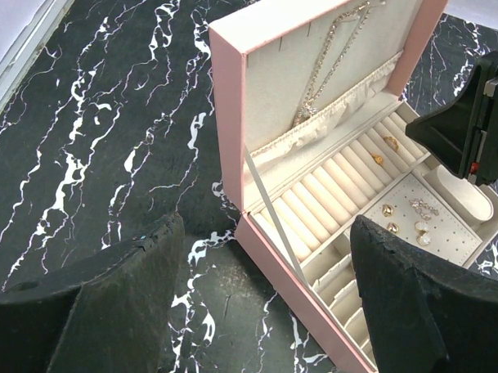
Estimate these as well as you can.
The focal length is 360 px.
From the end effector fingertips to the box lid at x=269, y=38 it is 9 cm.
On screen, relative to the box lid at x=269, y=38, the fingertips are lower.
